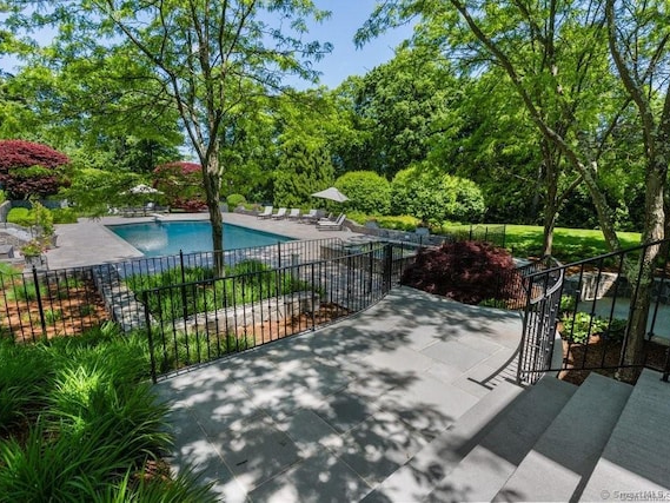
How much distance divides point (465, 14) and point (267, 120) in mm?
4438

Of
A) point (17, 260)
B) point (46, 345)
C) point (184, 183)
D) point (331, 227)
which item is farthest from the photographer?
point (331, 227)

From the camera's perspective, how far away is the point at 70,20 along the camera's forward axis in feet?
18.9

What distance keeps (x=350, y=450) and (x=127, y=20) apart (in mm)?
7769

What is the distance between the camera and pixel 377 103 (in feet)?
91.1

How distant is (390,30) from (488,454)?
6.15m

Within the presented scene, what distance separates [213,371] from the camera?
13.5ft

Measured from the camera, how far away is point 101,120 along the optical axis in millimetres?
6614

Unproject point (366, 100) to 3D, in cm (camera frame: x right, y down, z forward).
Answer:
(283, -1319, 2999)

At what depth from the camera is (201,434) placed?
3.04 metres

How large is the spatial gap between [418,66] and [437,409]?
6.15 meters

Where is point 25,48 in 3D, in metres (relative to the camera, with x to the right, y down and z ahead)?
(-5.07, -3.32, 5.83)

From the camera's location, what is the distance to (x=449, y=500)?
218 centimetres

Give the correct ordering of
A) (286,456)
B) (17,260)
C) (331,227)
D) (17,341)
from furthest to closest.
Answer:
(331,227), (17,260), (17,341), (286,456)

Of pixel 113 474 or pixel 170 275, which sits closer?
pixel 113 474

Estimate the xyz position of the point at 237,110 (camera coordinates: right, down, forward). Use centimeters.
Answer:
(-211, -307, 755)

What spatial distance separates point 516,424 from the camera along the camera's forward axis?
8.80 feet

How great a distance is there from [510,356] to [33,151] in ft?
113

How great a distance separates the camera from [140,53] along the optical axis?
265 inches

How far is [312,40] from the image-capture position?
6622 mm

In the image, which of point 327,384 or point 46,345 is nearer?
point 327,384

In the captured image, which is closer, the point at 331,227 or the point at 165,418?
the point at 165,418

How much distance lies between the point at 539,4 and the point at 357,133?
13.1ft
